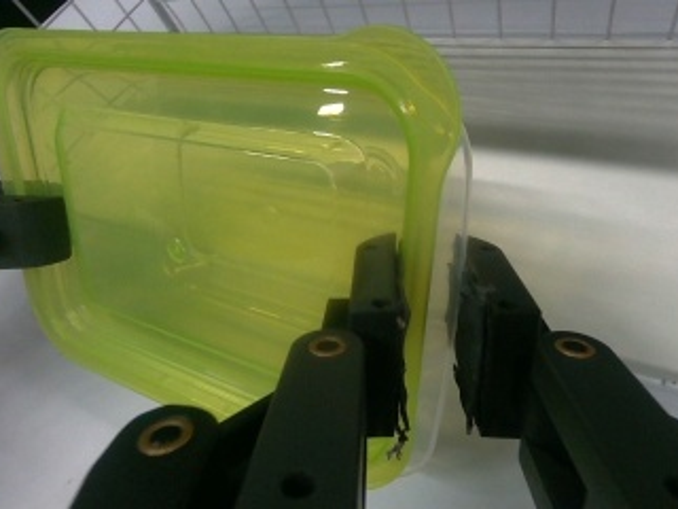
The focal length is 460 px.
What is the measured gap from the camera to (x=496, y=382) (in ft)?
0.247

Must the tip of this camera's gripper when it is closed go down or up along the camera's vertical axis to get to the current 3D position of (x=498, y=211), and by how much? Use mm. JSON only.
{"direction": "up", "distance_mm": 24}

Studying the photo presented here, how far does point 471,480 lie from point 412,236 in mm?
94

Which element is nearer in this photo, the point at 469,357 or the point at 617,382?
the point at 617,382

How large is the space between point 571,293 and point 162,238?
0.151 meters

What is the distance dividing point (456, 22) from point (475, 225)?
0.151m

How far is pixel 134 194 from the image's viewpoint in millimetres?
181

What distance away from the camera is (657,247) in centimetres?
15.0

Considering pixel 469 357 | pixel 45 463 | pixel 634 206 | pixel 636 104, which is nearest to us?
pixel 469 357

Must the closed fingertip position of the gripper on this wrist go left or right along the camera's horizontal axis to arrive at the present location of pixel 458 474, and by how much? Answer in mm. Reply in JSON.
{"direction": "right", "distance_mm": 21}

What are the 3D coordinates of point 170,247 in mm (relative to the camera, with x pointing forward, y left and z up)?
(181, 63, 3)

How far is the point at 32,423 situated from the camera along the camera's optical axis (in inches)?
8.76

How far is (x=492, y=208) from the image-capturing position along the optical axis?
18.0 cm

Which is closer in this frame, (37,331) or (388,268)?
(388,268)

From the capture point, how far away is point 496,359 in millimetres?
74

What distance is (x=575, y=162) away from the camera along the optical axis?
0.178 m

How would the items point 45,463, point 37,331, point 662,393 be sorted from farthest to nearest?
point 37,331
point 45,463
point 662,393

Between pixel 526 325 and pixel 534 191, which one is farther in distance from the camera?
pixel 534 191

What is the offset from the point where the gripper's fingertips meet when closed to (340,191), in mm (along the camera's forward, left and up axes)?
(37, 18, 26)

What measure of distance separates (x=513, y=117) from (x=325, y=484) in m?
0.193

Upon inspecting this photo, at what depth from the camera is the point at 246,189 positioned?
165 mm

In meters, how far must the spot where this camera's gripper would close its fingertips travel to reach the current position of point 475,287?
0.029

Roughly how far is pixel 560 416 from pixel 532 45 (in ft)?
0.708

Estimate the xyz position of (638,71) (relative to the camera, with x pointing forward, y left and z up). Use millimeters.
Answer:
(191, -132, 81)

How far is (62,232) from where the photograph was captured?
17.1cm

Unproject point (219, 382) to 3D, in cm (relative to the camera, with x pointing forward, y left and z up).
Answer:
(16.9, 4.2, -4.6)

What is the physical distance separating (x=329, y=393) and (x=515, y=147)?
16.5 centimetres
